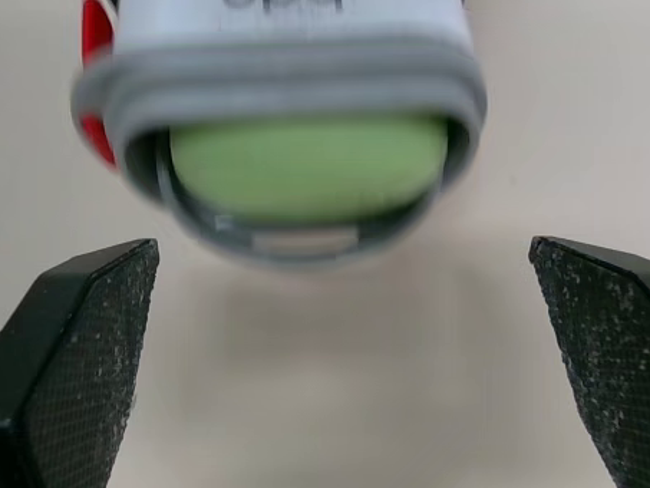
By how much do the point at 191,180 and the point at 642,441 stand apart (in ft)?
0.236

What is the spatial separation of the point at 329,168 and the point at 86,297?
40 mm

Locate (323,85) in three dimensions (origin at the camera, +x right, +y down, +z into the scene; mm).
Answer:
(0, -24, 82)

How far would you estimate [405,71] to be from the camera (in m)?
0.083

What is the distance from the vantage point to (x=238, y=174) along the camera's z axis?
87mm

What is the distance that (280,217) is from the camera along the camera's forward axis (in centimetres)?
9.3

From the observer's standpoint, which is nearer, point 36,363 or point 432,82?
point 36,363

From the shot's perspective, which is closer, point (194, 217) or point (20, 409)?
point (20, 409)

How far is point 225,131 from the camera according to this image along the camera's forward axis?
0.085m

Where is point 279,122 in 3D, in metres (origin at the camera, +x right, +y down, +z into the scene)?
(-0.007, -0.019, 0.085)

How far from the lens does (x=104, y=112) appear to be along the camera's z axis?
0.277 ft

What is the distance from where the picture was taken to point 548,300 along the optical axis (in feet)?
0.336

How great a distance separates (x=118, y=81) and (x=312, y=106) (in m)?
0.030

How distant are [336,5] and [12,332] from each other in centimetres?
6.4

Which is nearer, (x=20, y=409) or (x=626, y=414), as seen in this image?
(x=20, y=409)

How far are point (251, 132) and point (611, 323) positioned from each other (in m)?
0.059

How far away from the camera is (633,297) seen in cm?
7.6

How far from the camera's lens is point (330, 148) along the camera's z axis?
8.7 centimetres

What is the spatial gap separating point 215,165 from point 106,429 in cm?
4.1

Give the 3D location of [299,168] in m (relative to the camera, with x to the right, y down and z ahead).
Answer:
(-0.004, -0.012, 0.088)

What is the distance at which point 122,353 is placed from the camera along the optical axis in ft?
0.276
